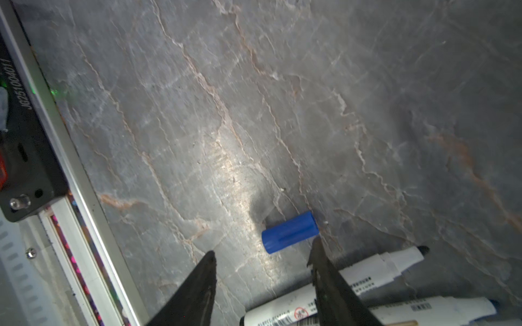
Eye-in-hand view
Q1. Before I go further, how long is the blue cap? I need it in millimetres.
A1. 35 mm

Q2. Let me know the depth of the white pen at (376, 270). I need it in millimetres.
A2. 104 mm

